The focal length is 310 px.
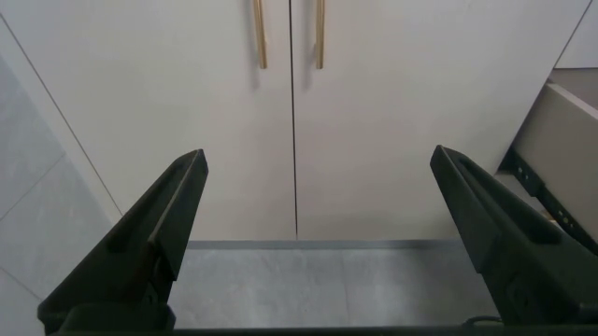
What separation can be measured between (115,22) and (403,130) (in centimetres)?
44.9

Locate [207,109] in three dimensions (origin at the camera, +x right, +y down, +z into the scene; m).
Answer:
(-0.139, -0.096, 0.476)

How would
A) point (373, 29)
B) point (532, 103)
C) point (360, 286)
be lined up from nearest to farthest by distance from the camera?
point (373, 29)
point (532, 103)
point (360, 286)

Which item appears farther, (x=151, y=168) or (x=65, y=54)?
(x=151, y=168)

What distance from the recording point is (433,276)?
742mm

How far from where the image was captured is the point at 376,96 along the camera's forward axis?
0.468 m

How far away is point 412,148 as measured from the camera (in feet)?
1.768

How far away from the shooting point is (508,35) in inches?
16.16

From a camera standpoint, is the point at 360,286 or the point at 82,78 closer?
the point at 82,78

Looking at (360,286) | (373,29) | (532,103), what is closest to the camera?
(373,29)

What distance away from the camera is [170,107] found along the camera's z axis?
475mm

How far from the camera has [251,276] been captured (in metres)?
0.745

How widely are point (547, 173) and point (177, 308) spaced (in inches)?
30.58

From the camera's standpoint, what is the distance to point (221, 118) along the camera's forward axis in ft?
1.597

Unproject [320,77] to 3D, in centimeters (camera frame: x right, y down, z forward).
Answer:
(3.6, -13.7, 44.4)

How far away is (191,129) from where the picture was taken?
19.72 inches

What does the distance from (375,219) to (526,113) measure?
338mm

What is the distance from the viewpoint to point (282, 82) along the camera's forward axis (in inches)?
17.64

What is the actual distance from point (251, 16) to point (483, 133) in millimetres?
425

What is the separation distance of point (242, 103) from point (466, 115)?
364 millimetres

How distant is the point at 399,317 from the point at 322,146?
0.440 meters

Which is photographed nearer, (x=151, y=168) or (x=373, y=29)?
(x=373, y=29)

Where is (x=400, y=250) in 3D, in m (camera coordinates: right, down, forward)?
(0.273, 0.209, 0.794)
